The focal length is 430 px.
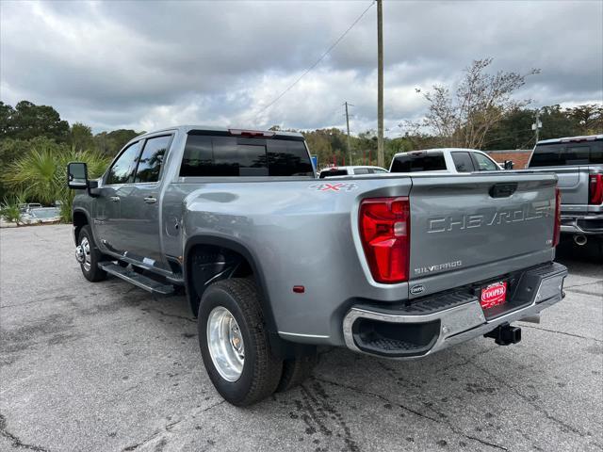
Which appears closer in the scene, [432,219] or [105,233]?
[432,219]

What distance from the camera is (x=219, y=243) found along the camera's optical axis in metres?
2.80

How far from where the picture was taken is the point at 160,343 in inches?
156

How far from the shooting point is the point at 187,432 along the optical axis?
2.57 meters

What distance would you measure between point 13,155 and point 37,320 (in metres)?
35.0

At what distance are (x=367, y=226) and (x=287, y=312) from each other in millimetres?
677

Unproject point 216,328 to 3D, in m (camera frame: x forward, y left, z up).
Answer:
(3.04, 0.60, -0.72)

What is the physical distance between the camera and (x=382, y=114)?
15.9 metres

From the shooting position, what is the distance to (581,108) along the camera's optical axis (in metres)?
51.4

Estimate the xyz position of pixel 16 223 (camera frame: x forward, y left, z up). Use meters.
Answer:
(14.84, 9.81, 0.08)

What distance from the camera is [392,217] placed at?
2055mm

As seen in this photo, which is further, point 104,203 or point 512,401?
point 104,203

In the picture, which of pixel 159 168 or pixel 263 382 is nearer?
pixel 263 382

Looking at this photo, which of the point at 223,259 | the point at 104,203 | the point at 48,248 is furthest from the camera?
the point at 48,248

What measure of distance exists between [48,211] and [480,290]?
1622 cm

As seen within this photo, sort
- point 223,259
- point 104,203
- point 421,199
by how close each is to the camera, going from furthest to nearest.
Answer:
point 104,203
point 223,259
point 421,199

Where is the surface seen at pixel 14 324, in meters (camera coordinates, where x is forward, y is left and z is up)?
(4.58, 3.05, -1.05)

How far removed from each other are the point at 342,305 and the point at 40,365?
280 centimetres

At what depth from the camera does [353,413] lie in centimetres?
274

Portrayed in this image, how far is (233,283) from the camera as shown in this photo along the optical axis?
2.75m

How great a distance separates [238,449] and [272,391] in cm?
40

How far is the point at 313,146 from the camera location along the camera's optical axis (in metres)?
61.3

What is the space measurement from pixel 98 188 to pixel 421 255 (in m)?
4.35
